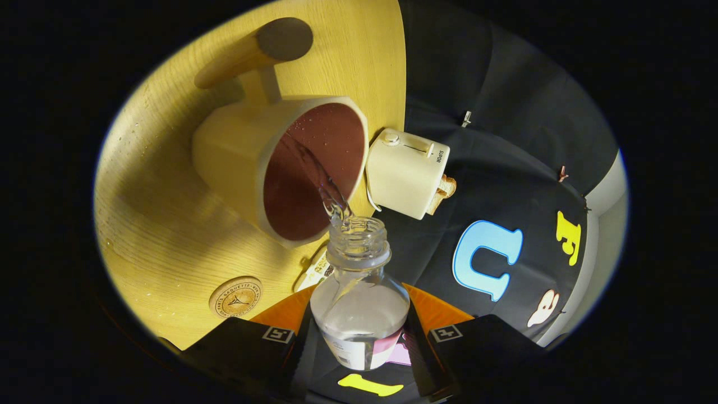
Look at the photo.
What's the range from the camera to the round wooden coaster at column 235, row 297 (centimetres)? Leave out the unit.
16.5
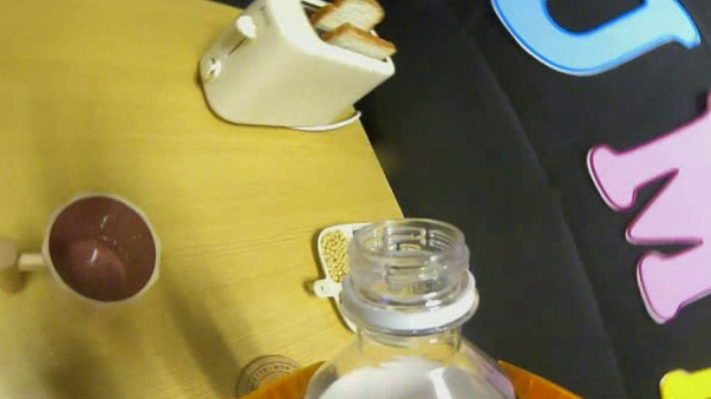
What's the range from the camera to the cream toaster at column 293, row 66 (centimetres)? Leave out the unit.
39.0
